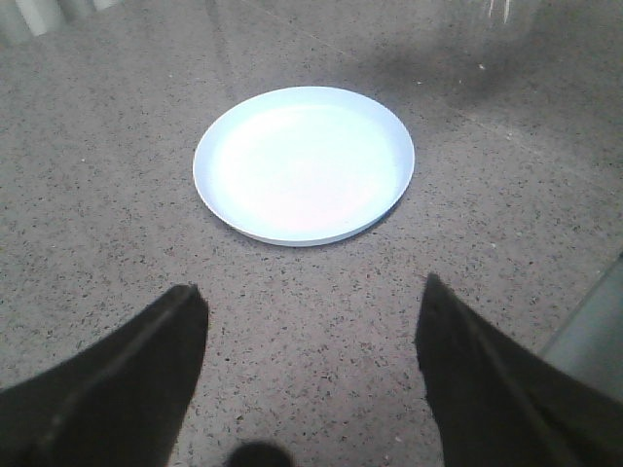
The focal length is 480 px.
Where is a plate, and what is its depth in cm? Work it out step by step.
Position in the image: (302, 165)
Endpoints: (193, 166), (414, 166)
Size in the image = 414 - 193 = 221 px
True size ≈ 18.1 cm
Distance = focal length × true size / size in the image = 480 × 18.1 / 221 = 39.3 cm
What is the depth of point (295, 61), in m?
0.522
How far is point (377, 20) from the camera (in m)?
0.566
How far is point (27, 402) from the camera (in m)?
0.067
